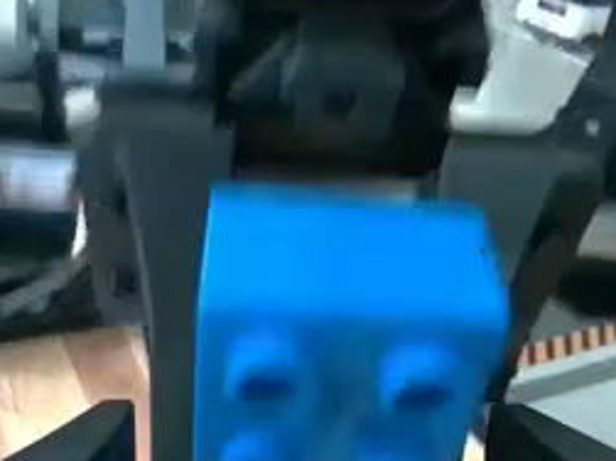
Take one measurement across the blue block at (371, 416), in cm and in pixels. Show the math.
Real span ~ 3.1 cm
Opposite edges: (194, 402), (468, 425)
Apparent span = sqrt((468 - 194)**2 + (425 - 402)**2) = 275 px
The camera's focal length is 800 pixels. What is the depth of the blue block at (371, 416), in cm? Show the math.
Distance = focal length * real span / apparent span = 800 * 3.1 / 275 = 9.0 cm
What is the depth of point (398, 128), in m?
0.164
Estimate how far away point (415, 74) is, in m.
0.164
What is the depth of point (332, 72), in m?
0.161
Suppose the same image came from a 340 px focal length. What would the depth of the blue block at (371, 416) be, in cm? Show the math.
Distance = focal length * real span / apparent span = 340 * 3.1 / 275 = 3.8 cm
